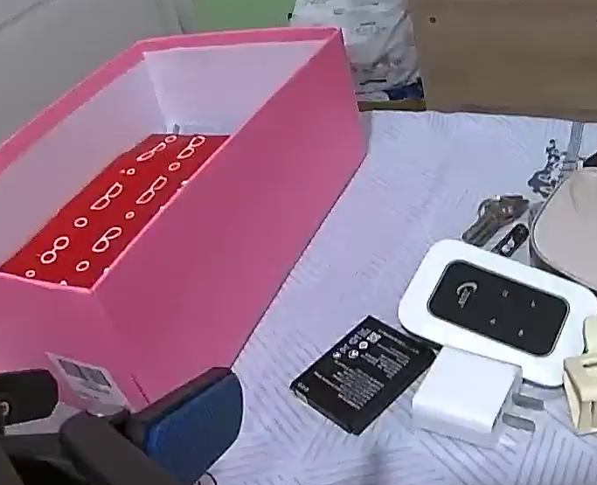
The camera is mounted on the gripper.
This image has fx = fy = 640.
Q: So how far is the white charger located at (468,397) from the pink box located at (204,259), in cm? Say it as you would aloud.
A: fifteen centimetres
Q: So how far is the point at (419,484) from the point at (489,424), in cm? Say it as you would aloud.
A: four centimetres
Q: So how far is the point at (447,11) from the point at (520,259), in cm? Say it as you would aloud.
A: one hundred centimetres
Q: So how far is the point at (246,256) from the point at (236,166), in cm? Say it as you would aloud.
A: five centimetres
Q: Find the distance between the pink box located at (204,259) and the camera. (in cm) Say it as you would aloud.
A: thirty-four centimetres
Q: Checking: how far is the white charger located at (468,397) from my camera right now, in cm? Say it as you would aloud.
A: twenty-eight centimetres
